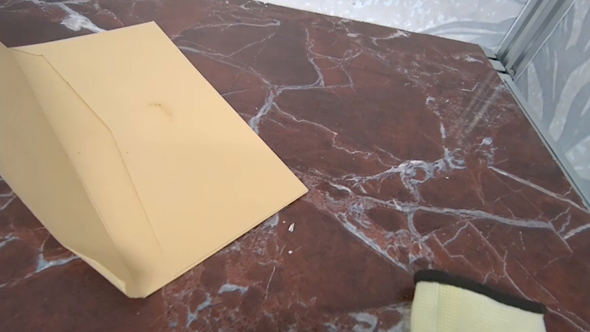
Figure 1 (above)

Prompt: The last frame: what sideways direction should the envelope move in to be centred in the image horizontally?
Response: right

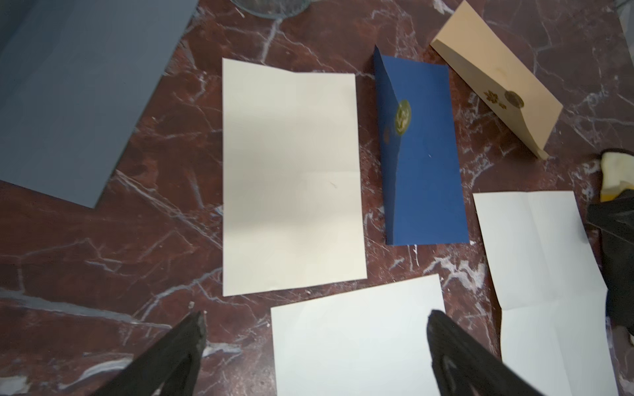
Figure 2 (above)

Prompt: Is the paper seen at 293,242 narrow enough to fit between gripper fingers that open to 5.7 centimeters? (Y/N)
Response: N

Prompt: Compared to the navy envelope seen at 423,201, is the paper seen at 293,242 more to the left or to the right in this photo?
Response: left

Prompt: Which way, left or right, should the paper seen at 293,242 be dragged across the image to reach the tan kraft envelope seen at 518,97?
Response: right

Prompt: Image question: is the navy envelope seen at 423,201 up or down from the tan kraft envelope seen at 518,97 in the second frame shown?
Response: down

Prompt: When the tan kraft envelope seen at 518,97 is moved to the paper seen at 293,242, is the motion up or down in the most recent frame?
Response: down

